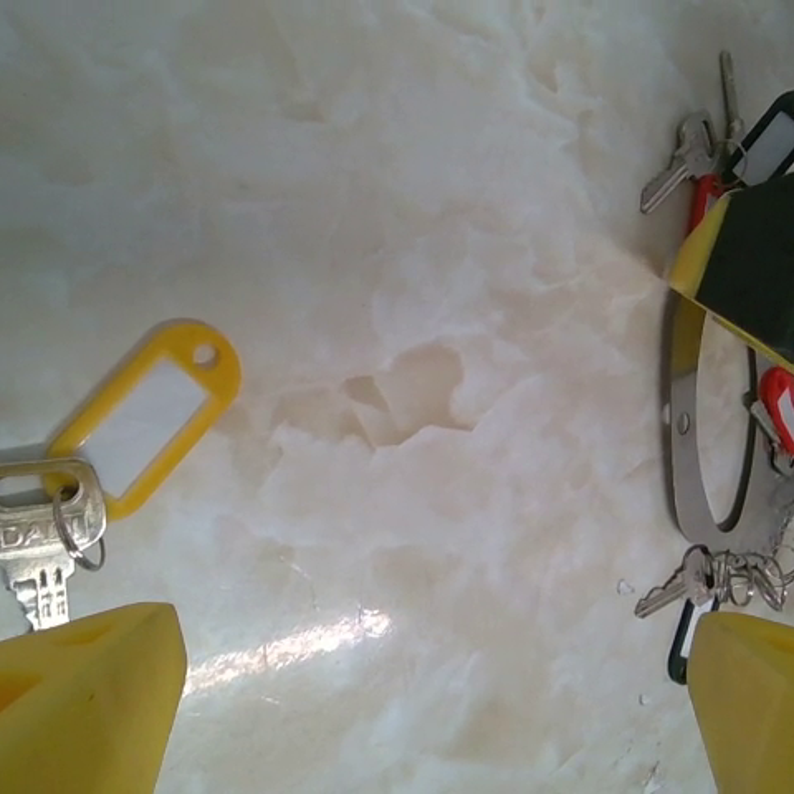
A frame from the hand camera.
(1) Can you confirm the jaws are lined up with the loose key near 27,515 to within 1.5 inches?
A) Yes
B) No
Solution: B) No
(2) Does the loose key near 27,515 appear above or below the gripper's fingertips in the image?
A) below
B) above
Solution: B) above
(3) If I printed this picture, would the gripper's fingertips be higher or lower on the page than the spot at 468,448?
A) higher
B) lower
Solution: B) lower
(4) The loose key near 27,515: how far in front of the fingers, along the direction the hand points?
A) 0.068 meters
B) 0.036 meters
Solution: B) 0.036 meters
